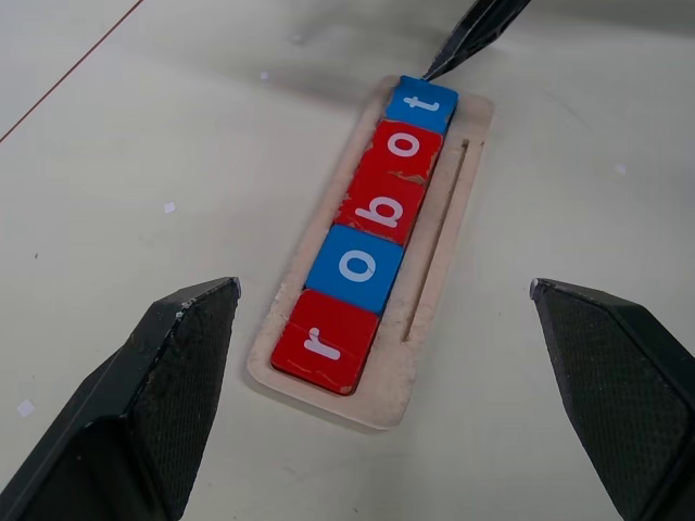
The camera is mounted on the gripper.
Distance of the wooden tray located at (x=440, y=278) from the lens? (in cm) 16.8 cm from the camera.
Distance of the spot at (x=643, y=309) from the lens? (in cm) 7.3 cm from the camera.
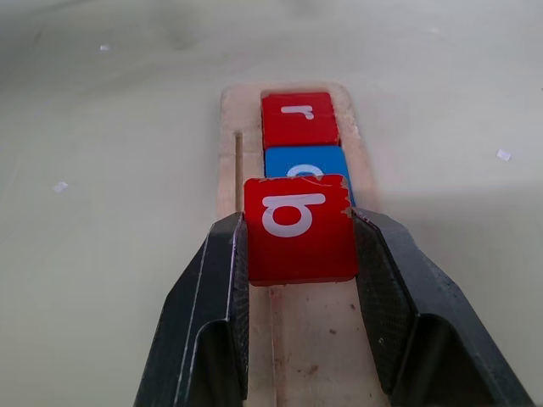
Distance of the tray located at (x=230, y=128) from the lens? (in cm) 14.0 cm from the camera.
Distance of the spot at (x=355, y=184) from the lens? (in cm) 12.5 cm from the camera.
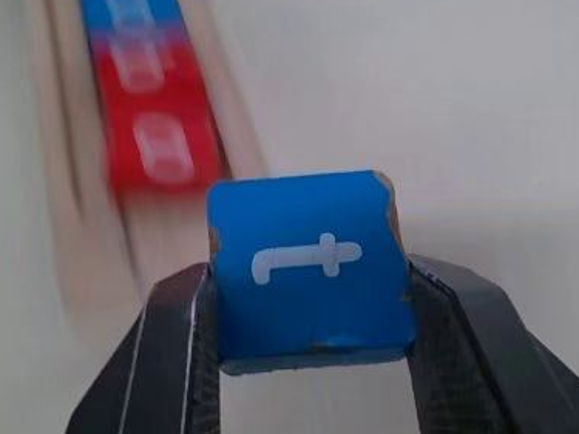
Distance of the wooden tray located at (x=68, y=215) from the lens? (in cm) 15.2 cm from the camera.
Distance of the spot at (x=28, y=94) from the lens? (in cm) 17.5 cm from the camera.
